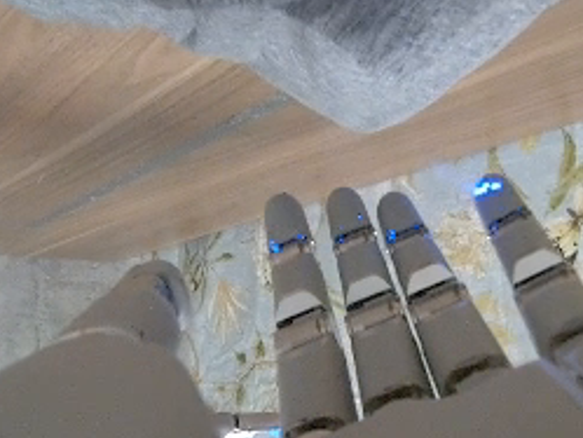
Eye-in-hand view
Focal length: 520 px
Is pixel (x=450, y=242) out past 92 cm from the camera? -> No.
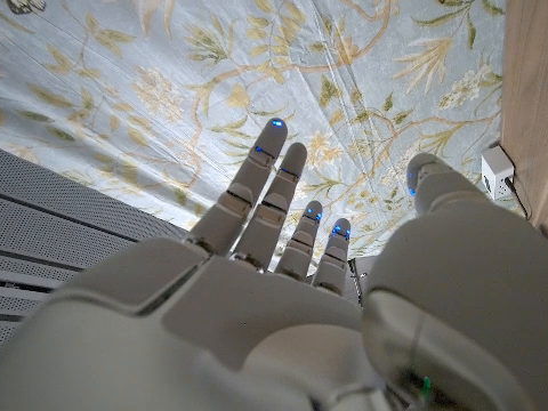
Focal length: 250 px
Is pixel (x=187, y=113) out past 100 cm from the camera? -> No.
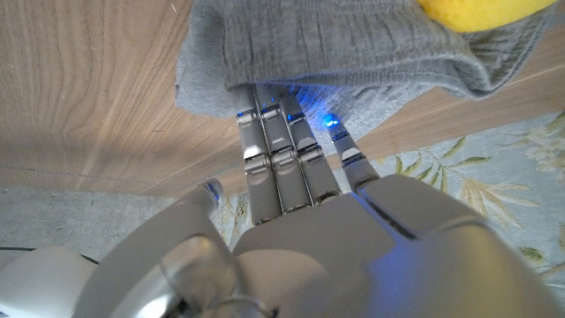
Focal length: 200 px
Is pixel (x=478, y=184) out past 70 cm from the camera? -> No.
